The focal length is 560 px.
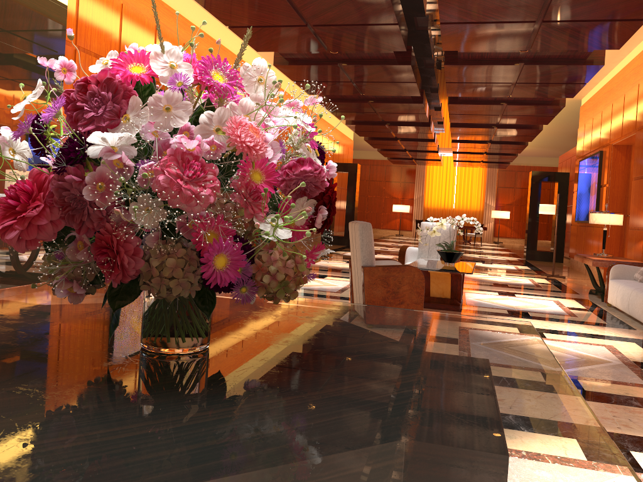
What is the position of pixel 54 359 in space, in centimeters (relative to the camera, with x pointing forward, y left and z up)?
(103, 49, -26)

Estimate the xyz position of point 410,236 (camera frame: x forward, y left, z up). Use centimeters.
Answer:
(2759, -441, -87)

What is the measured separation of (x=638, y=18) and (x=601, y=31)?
478 mm

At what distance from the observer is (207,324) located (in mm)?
1153

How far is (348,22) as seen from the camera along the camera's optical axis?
6600mm

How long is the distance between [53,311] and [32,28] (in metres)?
4.97

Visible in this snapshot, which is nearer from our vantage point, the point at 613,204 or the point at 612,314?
the point at 612,314

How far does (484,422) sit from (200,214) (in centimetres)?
57

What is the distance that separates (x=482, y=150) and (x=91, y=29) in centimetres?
1396

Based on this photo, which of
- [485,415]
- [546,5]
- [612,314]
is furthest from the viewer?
[612,314]

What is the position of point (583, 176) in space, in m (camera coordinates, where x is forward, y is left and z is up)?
(12.57, -5.91, 0.97)

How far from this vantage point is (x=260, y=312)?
160 cm

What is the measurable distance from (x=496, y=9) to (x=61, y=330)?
5.79 metres

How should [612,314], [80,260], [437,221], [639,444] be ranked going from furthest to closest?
[437,221] → [612,314] → [639,444] → [80,260]

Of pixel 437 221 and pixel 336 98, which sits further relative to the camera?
pixel 437 221

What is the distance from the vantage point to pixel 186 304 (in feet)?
3.63

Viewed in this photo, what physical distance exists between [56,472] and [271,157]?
24.2 inches

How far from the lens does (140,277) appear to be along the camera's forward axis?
986 millimetres

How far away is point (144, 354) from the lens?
1.10m

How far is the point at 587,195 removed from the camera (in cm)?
1200

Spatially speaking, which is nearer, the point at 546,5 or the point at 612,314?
the point at 546,5

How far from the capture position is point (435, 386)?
1.01 meters

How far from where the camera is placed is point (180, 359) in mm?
1079
